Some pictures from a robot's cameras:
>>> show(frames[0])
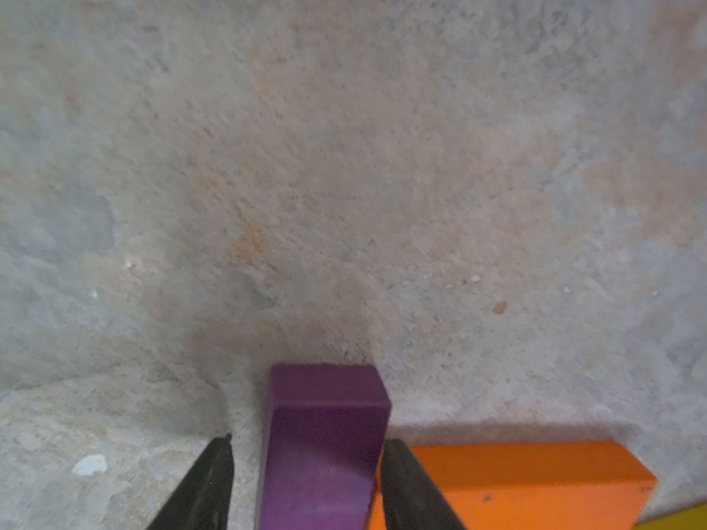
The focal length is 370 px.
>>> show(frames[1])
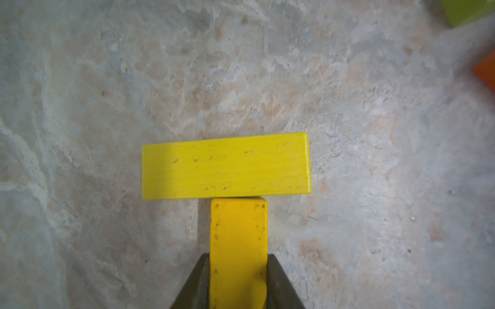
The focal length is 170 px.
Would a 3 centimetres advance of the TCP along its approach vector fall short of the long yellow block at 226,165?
no
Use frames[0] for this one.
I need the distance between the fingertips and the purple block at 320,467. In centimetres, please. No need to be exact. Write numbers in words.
one centimetre
